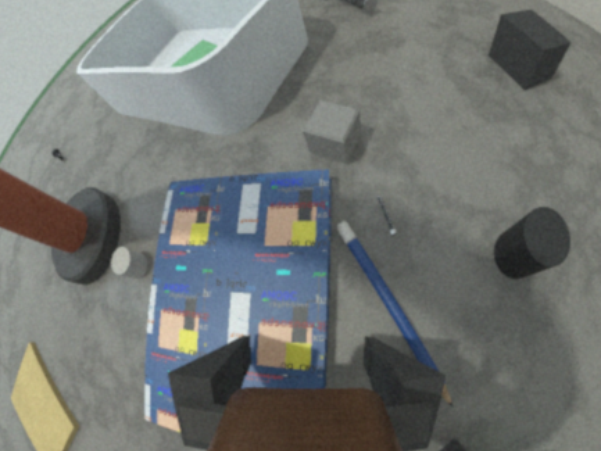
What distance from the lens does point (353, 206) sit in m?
0.185

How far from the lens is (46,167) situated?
0.957 feet

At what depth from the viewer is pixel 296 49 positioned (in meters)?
0.231

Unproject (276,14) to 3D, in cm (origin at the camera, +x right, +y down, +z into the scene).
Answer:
(-1.9, -16.2, 18.5)

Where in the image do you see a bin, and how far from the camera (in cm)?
[218, 78], 17.1 cm

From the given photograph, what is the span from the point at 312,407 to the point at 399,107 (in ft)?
0.674

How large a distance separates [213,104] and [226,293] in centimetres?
12.9

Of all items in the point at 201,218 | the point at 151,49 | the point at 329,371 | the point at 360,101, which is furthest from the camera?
the point at 151,49

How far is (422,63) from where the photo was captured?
0.698 feet

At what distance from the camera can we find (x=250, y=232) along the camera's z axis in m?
0.180

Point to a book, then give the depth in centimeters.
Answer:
(242, 281), 17.1 centimeters

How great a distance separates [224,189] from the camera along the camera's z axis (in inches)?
7.64

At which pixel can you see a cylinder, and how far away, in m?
(533, 244), 0.115 m

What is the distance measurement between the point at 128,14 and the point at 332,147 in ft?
0.988

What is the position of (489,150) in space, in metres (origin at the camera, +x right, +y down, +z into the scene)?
(0.136, -0.053, 0.177)

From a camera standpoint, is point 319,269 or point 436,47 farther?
point 436,47

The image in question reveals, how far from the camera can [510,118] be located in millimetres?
180

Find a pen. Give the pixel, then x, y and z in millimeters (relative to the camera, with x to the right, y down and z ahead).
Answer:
(389, 300), at (50, 42, 156)

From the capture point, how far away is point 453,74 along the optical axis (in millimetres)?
203

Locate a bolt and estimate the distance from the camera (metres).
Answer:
[386, 215], 0.175 metres

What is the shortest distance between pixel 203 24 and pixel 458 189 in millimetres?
332

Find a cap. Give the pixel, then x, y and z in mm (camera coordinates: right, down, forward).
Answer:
(129, 262), at (-122, 27, 185)
